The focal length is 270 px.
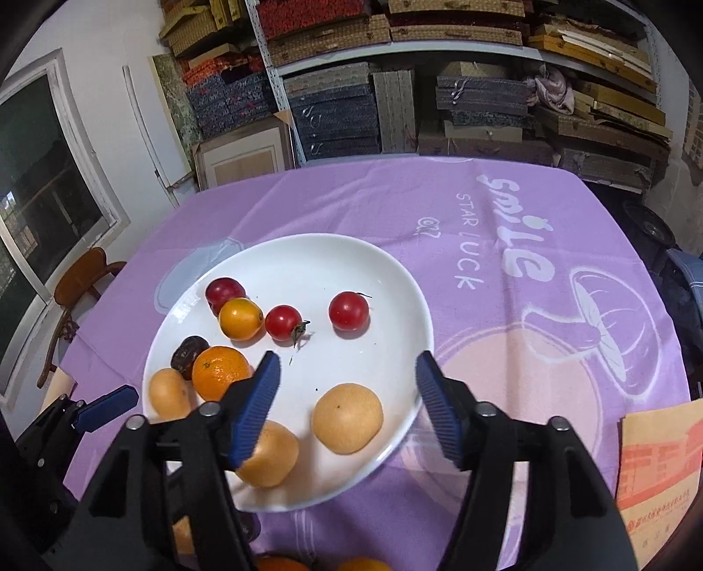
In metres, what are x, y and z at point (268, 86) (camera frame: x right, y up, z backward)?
(-0.383, 0.986, -1.004)

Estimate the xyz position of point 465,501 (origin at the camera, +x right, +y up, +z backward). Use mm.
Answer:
(27, -48, -43)

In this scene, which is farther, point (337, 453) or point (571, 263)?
point (571, 263)

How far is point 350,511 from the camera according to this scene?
5.00 inches

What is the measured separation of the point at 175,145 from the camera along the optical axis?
1131 mm

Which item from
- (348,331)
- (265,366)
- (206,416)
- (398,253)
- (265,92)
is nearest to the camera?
(206,416)

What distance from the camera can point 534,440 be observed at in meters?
0.06

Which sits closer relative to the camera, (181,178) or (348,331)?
(348,331)

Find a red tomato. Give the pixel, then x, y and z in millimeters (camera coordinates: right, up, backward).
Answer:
(348, 311), at (1, -16, -199)

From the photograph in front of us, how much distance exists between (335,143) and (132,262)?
3.351 feet

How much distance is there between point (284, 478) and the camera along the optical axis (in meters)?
0.12

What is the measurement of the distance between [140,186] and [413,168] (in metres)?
1.36

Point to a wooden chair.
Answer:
(84, 281)

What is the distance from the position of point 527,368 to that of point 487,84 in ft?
3.72

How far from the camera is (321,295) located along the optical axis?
25.5 centimetres

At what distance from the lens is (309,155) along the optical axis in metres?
1.22

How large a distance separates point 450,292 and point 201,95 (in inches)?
65.50

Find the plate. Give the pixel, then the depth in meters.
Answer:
(308, 255), 0.276 meters

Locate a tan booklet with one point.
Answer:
[659,466]

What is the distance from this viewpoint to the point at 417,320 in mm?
185

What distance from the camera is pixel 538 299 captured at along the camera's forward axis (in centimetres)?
20.4
